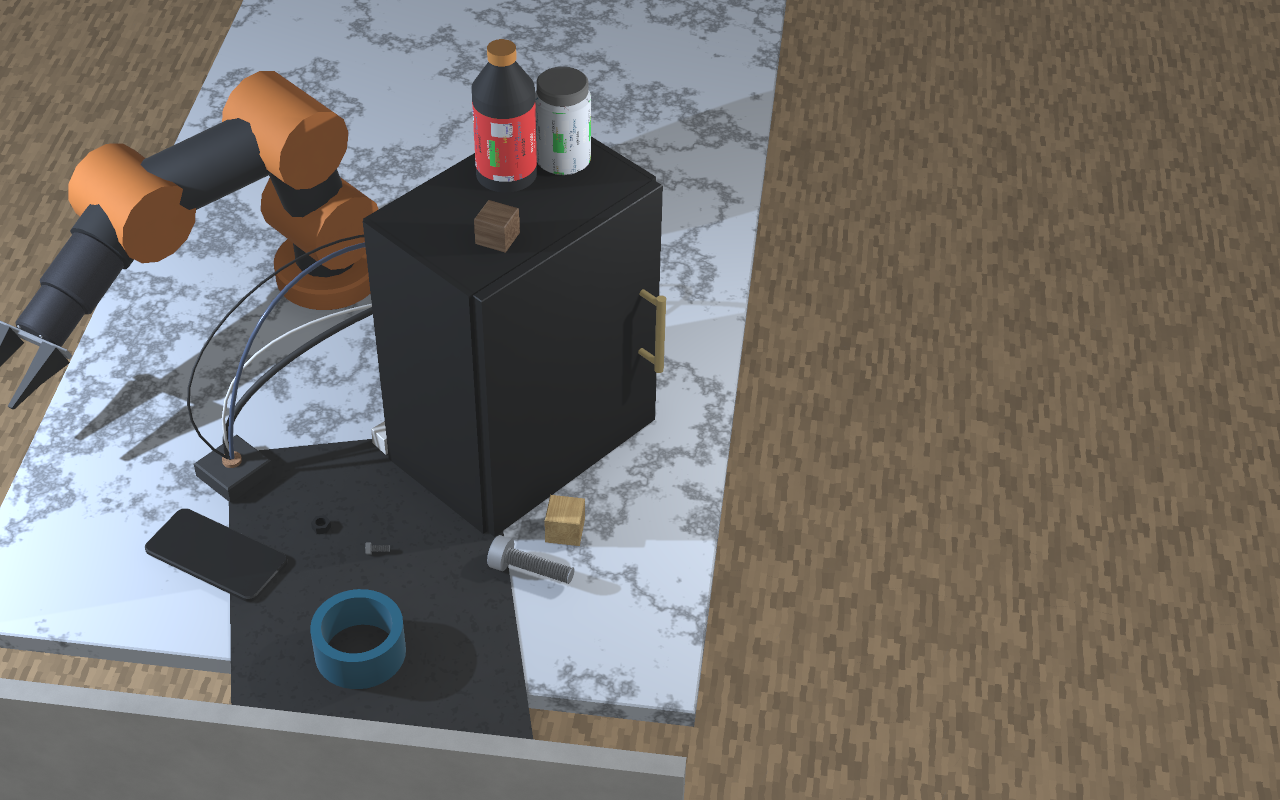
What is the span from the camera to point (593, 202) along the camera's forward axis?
206.7 centimetres

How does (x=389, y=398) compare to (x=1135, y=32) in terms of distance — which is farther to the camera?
(x=1135, y=32)

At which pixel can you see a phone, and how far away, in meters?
(216, 554), 2.182 meters

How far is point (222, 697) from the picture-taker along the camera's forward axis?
2.919 meters

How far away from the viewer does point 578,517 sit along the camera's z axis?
2.191 metres

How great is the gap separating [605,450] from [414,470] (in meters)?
0.228

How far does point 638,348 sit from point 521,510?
9.11 inches

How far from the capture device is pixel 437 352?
81.50 inches

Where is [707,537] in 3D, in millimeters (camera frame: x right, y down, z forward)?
(78, 159, 2226)

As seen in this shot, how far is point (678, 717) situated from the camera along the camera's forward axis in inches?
81.25

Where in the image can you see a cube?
(564, 520)

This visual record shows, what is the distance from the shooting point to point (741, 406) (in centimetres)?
337.3

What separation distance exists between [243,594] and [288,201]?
0.520 meters

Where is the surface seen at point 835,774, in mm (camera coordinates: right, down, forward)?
(288, 552, 2841)

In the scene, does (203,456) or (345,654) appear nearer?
(345,654)

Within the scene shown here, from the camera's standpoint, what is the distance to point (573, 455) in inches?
88.61

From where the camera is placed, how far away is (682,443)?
2.330 m

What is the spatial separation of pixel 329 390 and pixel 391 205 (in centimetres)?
39.8
